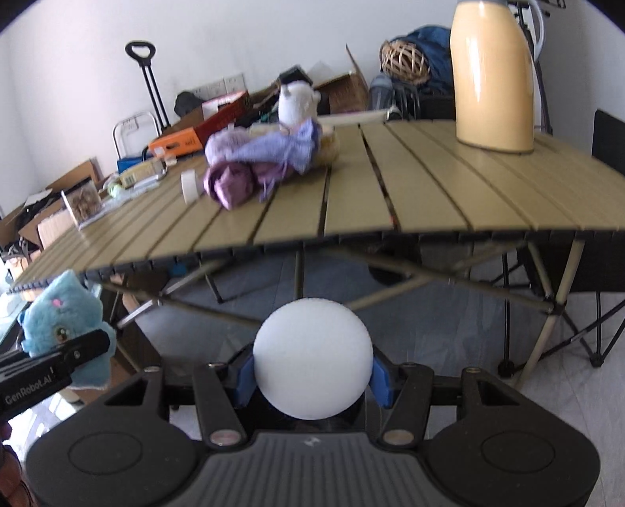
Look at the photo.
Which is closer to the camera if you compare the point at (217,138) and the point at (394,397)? the point at (394,397)
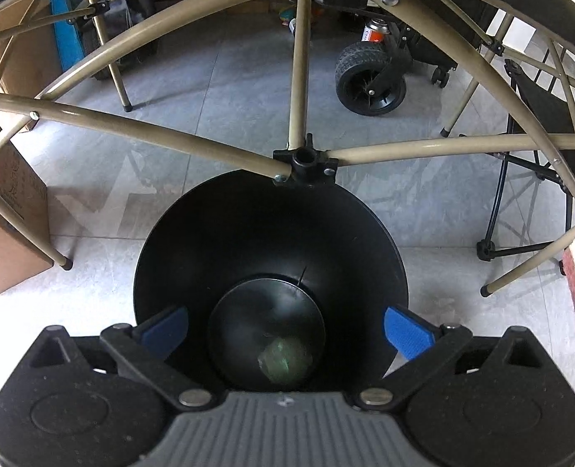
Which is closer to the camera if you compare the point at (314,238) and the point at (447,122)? the point at (314,238)
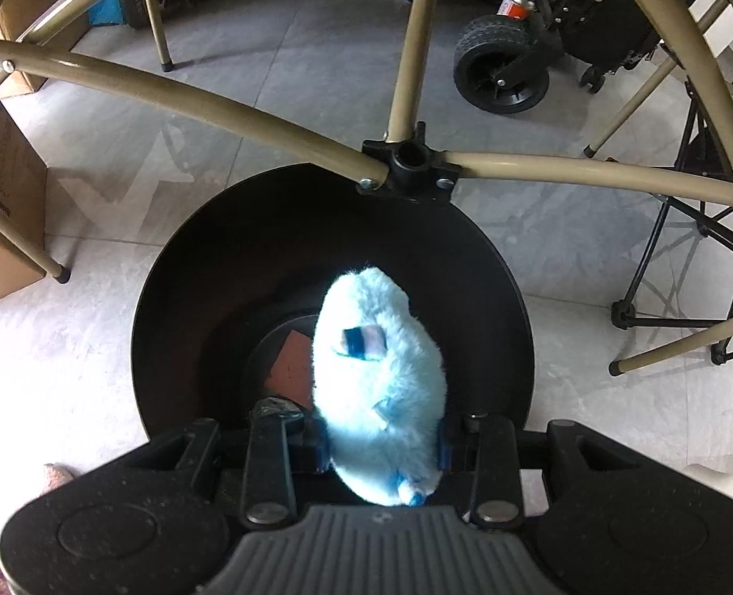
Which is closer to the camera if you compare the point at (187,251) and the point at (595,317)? the point at (187,251)
